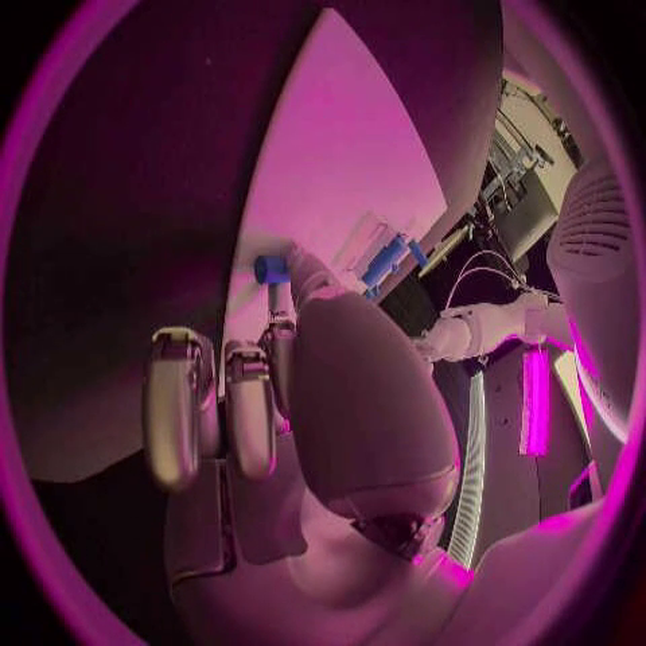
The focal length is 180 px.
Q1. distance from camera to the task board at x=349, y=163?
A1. 3.5 inches

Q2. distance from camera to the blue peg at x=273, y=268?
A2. 4.4 inches

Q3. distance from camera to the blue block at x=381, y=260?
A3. 7.4 inches

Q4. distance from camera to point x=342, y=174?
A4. 3.7 inches

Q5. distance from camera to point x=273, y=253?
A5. 4.5 inches

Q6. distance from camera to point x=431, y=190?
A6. 7.1 inches

